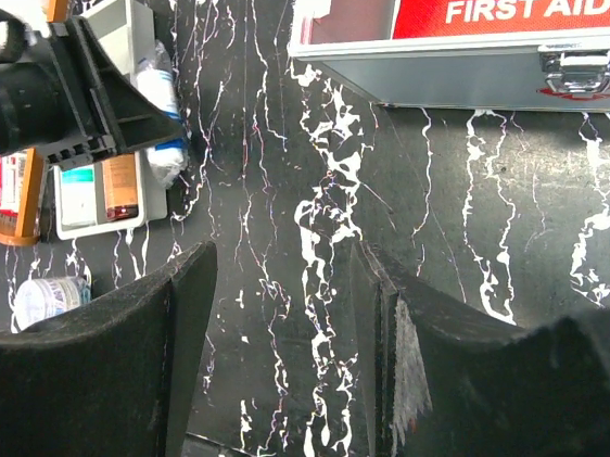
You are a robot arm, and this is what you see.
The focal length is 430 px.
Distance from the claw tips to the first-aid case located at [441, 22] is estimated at 187 mm.
